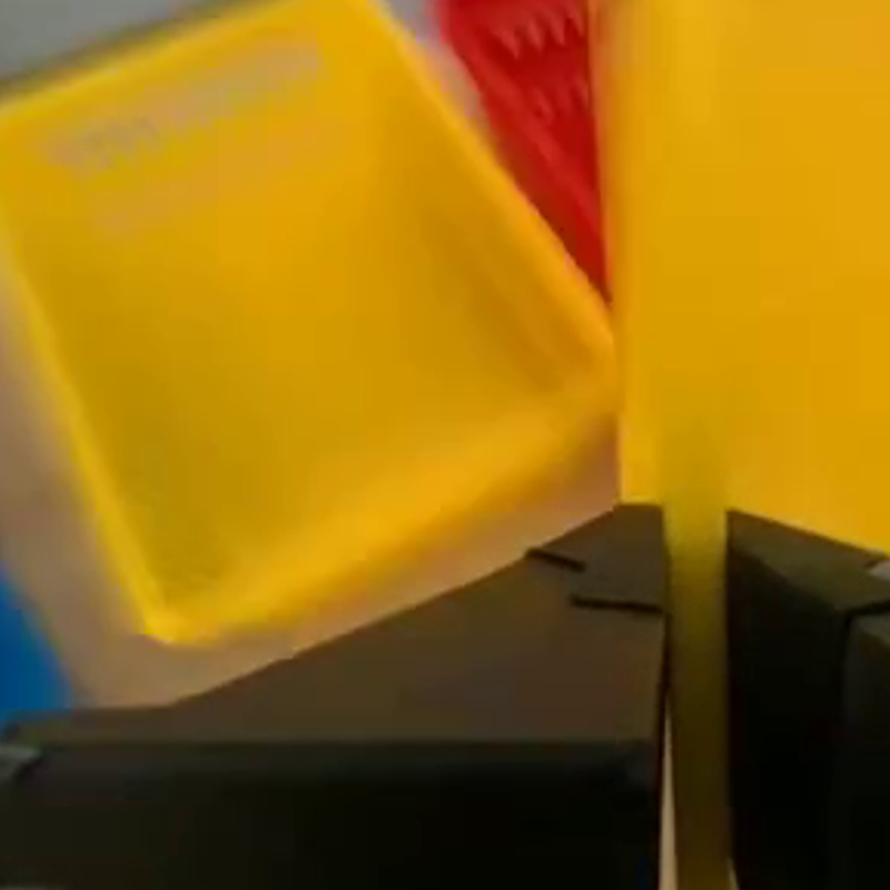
A gripper closing on the yellow basket at (312, 312) needs an opening of about 4.6 inches.
The camera's distance to the yellow basket at (312, 312) comes out to 11.2 inches.
